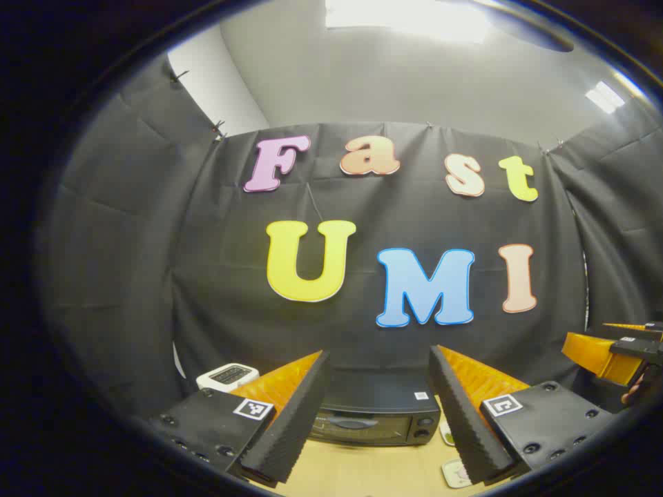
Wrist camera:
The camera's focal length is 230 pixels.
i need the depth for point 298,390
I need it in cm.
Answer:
9.9 centimetres
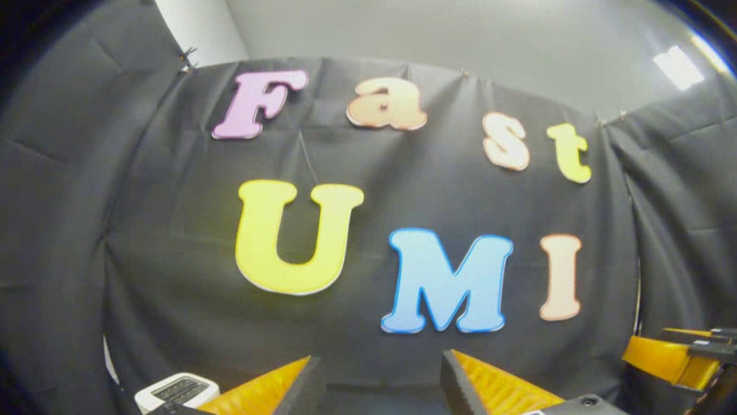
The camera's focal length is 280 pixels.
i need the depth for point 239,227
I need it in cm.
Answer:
72.2 centimetres
